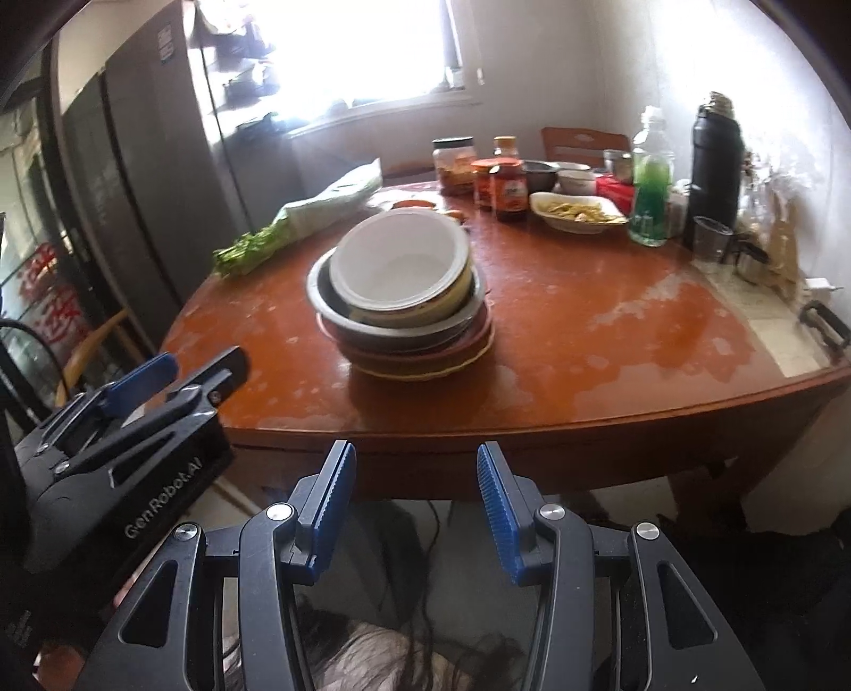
What distance is the white paper bowl at [397, 260] from the camera at (mm)? Leave out the unit. 285
Determine the physical width of the white paper bowl at [397, 260]. Give it in mm. Leave out the unit. 110
